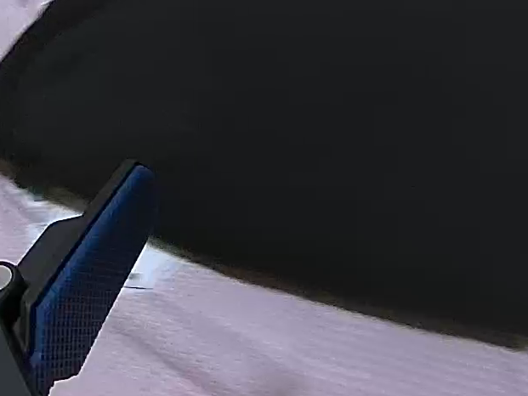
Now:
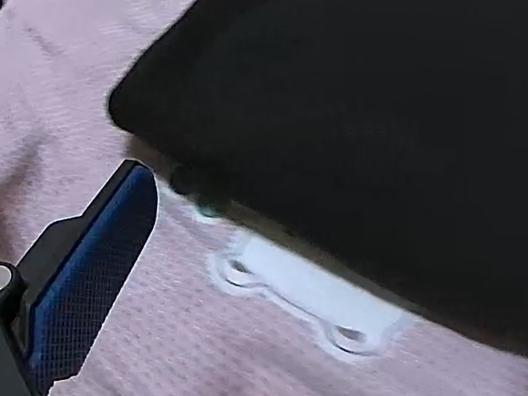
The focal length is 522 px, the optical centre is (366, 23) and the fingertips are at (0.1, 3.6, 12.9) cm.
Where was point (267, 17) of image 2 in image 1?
[72, 40]
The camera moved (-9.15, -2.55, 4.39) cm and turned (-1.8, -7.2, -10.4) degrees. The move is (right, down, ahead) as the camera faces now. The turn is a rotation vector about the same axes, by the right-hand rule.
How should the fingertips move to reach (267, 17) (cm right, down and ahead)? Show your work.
Match in image 1: (72, 40)
Lens distortion: too large to triangulate
Depth by eye ≈ 26.4 cm
Right of the camera = (x - centre x) * depth / focal length = (267 - 366) * 26.4 / 522 = -5.0 cm
Down from the camera = (y - centre y) * depth / focal length = (17 - 23) * 26.4 / 522 = -0.3 cm
From the fingertips = (right, down, depth) - fingertips = (-5.0, -0.3, 26.4) - (0.1, 3.6, 12.9) = (-5.1, -3.9, 13.5) cm
Would the fingertips close on that exact spot? no
